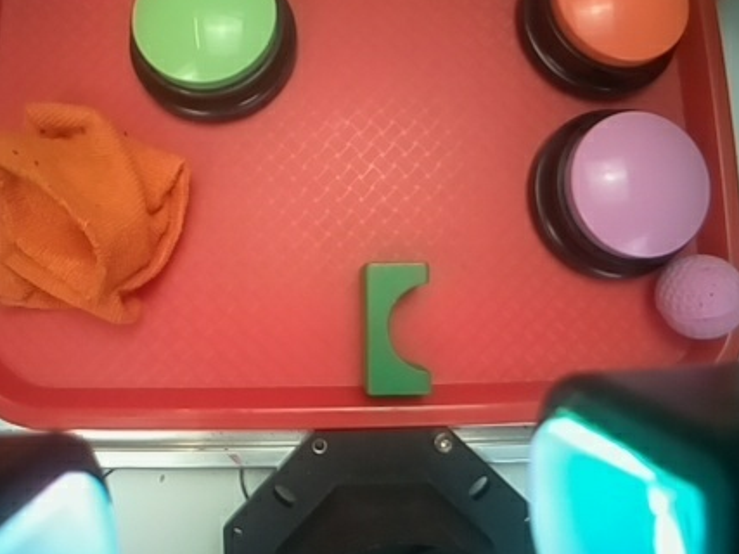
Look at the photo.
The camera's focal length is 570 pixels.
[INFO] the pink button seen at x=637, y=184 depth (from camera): 27.0 centimetres
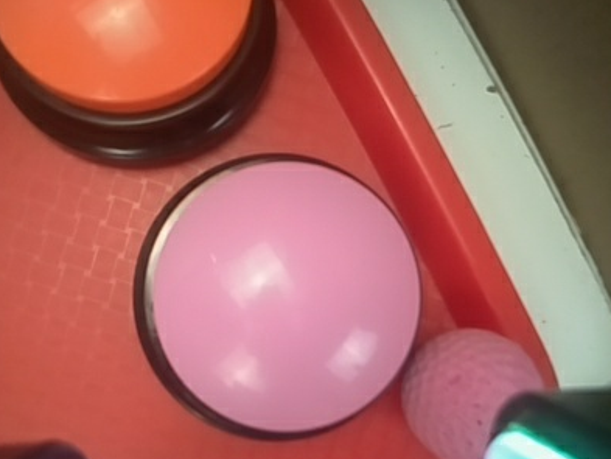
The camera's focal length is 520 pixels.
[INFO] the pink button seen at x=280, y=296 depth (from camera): 12.9 centimetres
